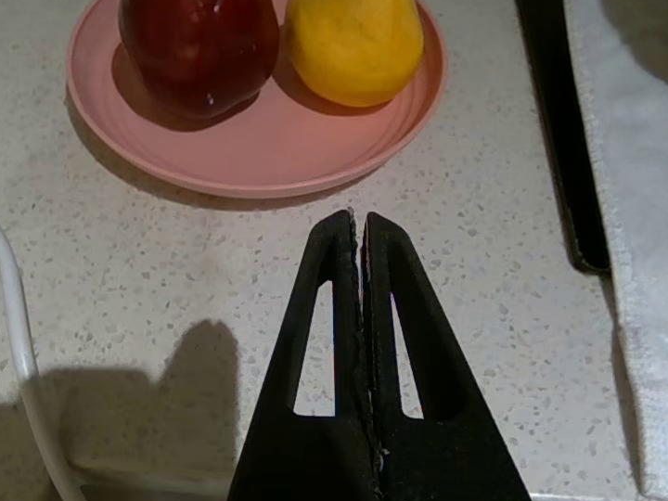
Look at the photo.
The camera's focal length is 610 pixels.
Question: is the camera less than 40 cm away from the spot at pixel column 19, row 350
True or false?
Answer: True.

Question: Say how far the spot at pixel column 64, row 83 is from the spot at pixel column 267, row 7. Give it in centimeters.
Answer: Looks like 13.7 cm.

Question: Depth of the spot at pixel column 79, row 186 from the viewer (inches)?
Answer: That's 12.2 in.

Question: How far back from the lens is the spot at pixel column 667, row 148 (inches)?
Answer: It's about 12.6 in away.

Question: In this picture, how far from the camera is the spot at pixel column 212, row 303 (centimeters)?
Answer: Its depth is about 28.3 cm.

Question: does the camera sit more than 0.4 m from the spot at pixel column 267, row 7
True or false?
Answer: False.

